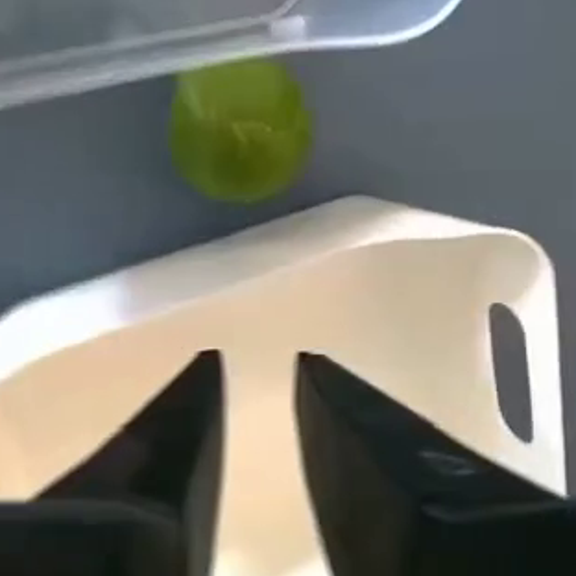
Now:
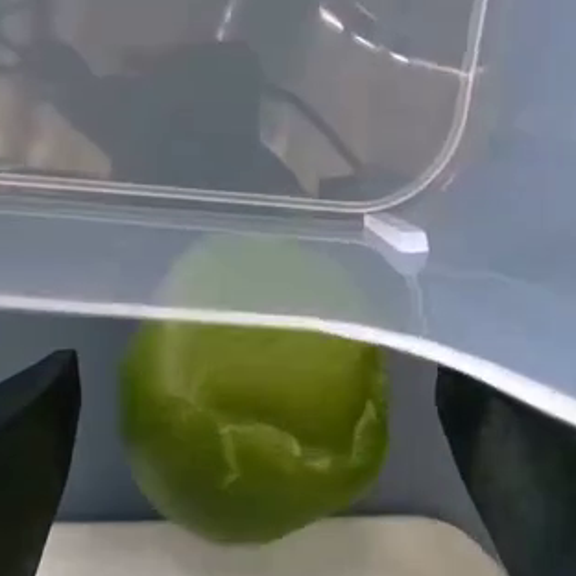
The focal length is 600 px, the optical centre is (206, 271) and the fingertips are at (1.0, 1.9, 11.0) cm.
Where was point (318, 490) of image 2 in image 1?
[287, 151]
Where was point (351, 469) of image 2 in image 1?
[296, 132]
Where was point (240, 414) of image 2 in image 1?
[239, 117]
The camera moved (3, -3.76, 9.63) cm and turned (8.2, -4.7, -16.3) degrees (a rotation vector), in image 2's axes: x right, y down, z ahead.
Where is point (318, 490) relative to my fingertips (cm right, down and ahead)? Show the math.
In image 1: (287, 151)
Lens distortion: small
With the camera's turn undone = (287, 151) rotated by (-8.2, 4.7, 16.3) degrees = (354, 270)
Parallax in y = 270 - 490 = -220 px
Pixels from centre = 270 - 271 = -1 px
Depth = (focal length * move down - pixels from centre * move ahead) / parallax = (600 * (-3.76) - (-1) * 9.63) / (-220) = (-2256 - (-9.63)) / (-220) = -2246.37 / (-220) = 10.2 cm
Right of the camera = (x - centre x) * depth / focal length = (318 - 206) * 10.2 / 600 = 1.9 cm
Down from the camera = (y - centre y) * depth / focal length = (490 - 271) * 10.2 / 600 = 3.7 cm
Offset = (right, down, depth) - fingertips = (1.9, 3.7, 10.2) - (1.0, 1.9, 11.0) = (0.9, 1.8, -0.8) cm
Is that point where the fingertips would close? maybe
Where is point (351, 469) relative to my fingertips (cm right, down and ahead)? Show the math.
In image 1: (296, 132)
Lens distortion: small
With the camera's turn undone = (296, 132) rotated by (-8.2, 4.7, 16.3) degrees = (368, 255)
Parallax in y = 255 - 469 = -214 px
Pixels from centre = 255 - 271 = -16 px
Depth = (focal length * move down - pixels from centre * move ahead) / parallax = (600 * (-3.76) - (-16) * 9.63) / (-214) = (-2256 - (-154.08)) / (-214) = -2101.92 / (-214) = 9.8 cm
Right of the camera = (x - centre x) * depth / focal length = (351 - 206) * 9.8 / 600 = 2.4 cm
Down from the camera = (y - centre y) * depth / focal length = (469 - 271) * 9.8 / 600 = 3.2 cm
Offset = (right, down, depth) - fingertips = (2.4, 3.2, 9.8) - (1.0, 1.9, 11.0) = (1.4, 1.3, -1.2) cm
Is that point where the fingertips would close? yes
